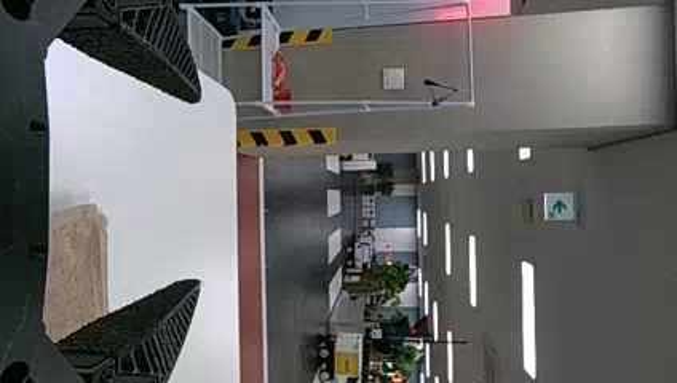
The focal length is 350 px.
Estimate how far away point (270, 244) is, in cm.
355.4
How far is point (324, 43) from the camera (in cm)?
217.1
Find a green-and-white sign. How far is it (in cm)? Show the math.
Location: (561, 201)
Edges: (545, 206), (575, 206)
Span in the image = 575 - 545 = 30 px
True span ~ 24.1 cm
Distance = focal length * true span / span in the image = 350 * 24.1 / 30 = 281.2 cm
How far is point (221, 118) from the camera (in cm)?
61.1
